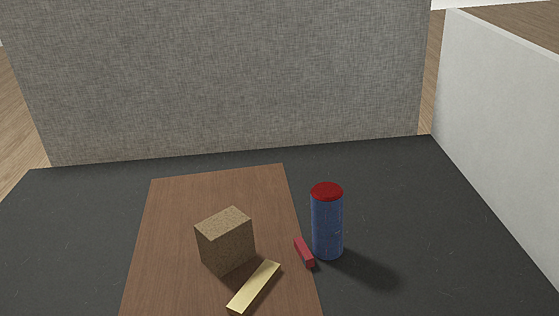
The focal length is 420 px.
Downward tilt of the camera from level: 30 degrees
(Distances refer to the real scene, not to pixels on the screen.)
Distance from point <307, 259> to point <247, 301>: 5 inches
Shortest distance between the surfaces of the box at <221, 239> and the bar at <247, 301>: 1 inch
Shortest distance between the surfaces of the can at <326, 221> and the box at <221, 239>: 4 inches
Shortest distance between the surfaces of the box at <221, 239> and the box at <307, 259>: 3 inches
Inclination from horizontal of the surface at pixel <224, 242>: 90 degrees
